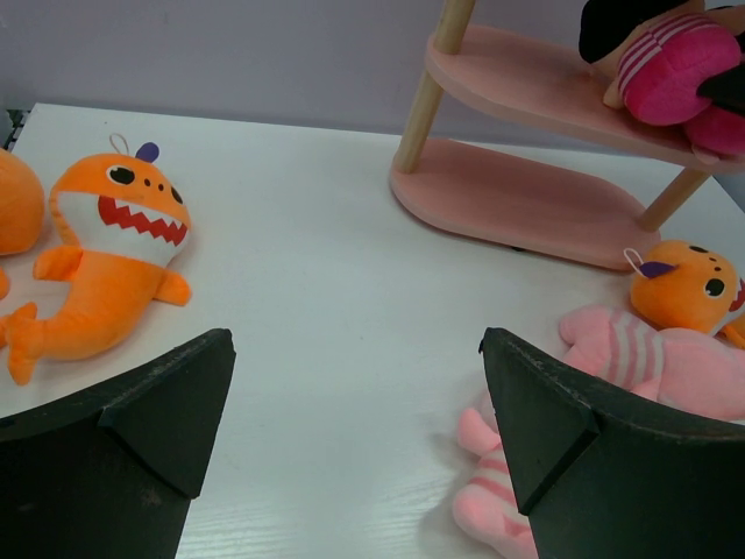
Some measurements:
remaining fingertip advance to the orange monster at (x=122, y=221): 21.7 centimeters
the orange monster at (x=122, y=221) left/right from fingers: 21.9 centimeters to the left
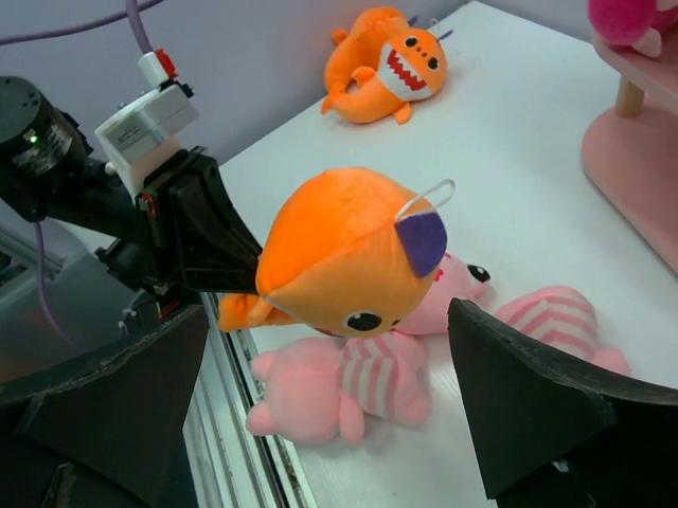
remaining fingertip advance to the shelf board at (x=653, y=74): 25.4 centimeters
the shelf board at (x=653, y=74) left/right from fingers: 26.5 centimeters to the right
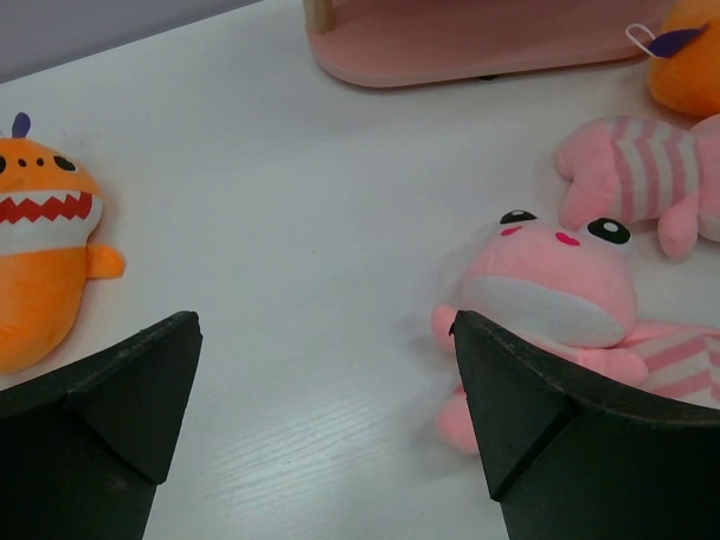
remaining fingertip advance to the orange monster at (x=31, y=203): 19.7 centimeters
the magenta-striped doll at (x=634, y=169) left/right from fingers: 22.4 centimeters to the right
